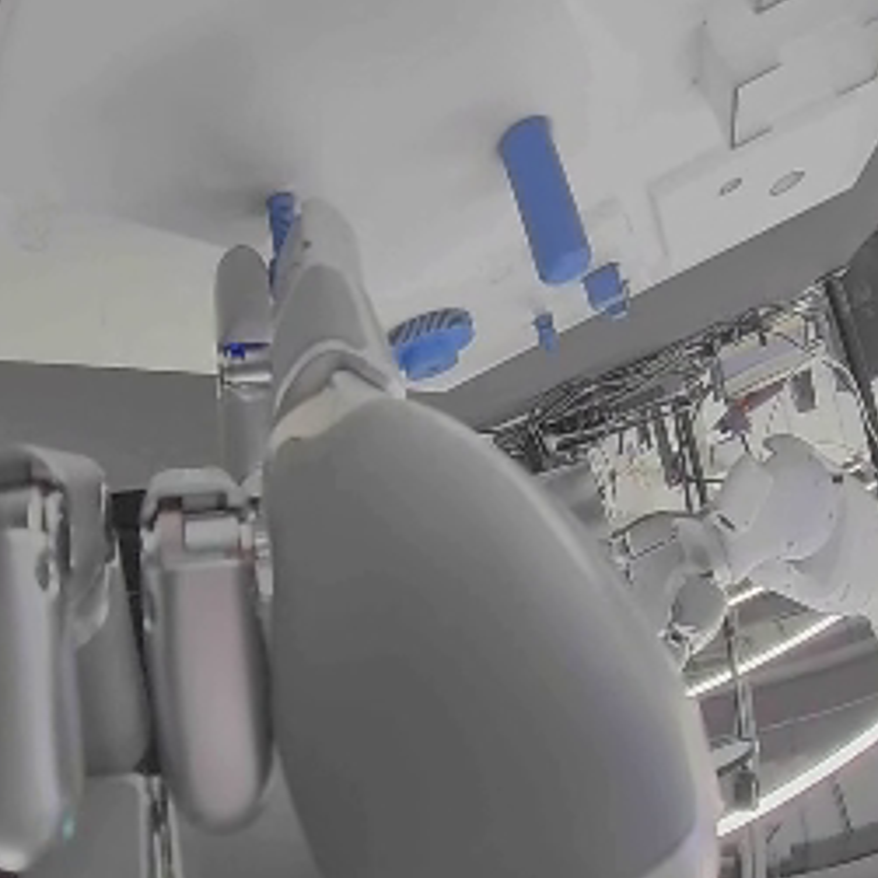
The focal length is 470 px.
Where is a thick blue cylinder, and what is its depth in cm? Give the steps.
Pixel: (547, 201)
Opposite edges: (519, 125), (571, 281)
Apparent span = √((571 − 519)² + (281 − 125)²) = 164 px
True span ≈ 4.1 cm
Depth = focal length × true span ÷ apparent span = 470 × 4.1 ÷ 164 = 11.7 cm
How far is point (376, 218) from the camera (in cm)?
16.9
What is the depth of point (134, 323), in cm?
17.6
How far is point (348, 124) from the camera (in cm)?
12.3
